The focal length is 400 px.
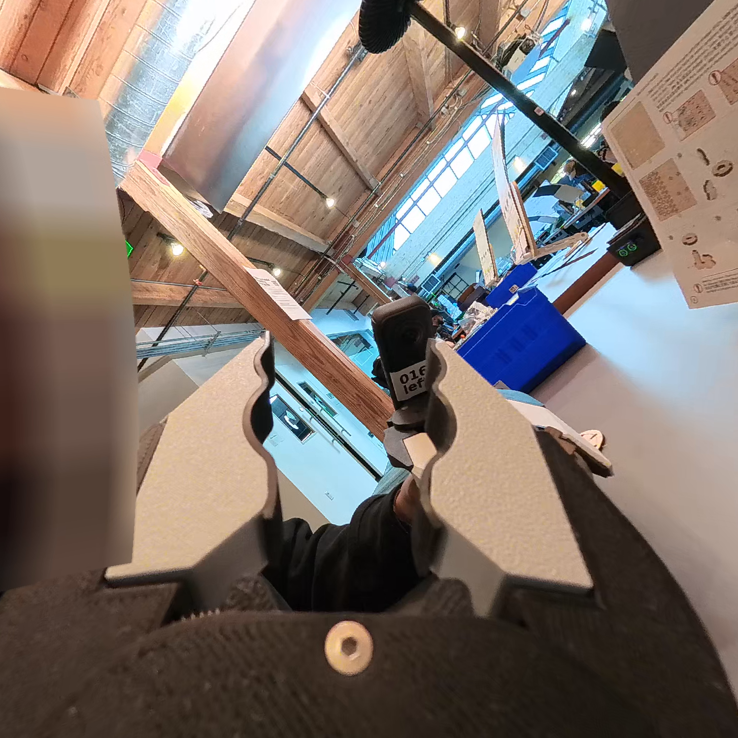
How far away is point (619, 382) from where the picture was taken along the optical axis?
1.229 ft

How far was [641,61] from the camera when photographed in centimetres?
34.7

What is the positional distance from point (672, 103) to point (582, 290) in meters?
0.585

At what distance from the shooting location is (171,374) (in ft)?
13.863

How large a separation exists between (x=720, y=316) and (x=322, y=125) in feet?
15.963

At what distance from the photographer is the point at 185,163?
2460mm

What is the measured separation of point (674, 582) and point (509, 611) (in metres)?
0.025

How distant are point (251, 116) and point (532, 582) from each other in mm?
2899

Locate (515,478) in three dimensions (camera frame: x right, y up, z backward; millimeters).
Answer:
(29, -22, -80)

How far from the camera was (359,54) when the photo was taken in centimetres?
356.5

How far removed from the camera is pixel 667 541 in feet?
0.649

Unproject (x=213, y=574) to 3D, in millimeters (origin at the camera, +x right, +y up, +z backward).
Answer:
(-25, -33, -63)

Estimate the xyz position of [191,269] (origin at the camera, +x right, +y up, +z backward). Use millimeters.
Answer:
(-1995, 1111, -4344)

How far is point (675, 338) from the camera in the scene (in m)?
0.360

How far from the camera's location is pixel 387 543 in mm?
362

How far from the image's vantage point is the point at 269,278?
239.9 cm

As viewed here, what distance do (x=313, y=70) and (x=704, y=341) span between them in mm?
2753
